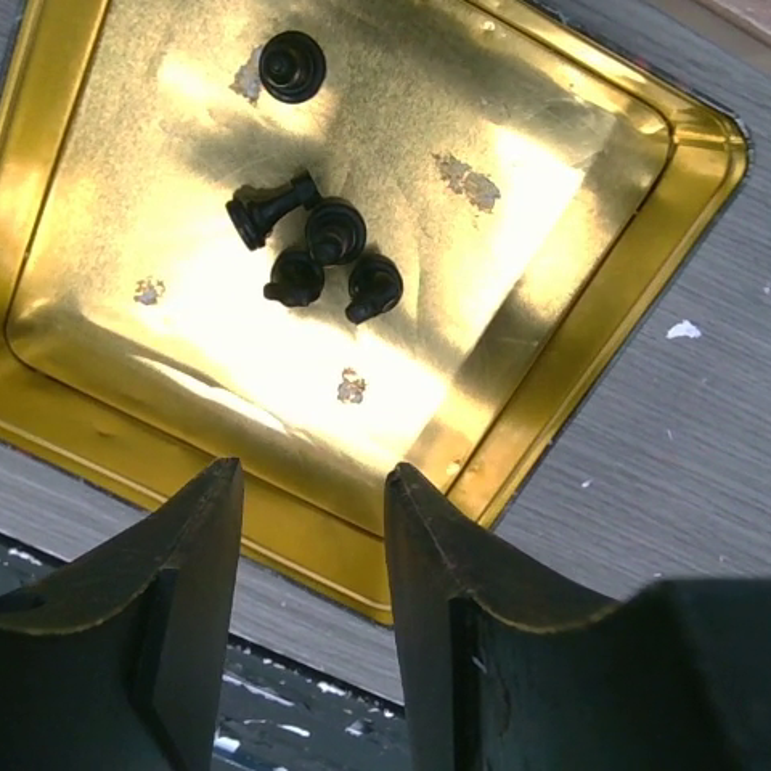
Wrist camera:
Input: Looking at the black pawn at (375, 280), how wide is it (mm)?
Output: 17
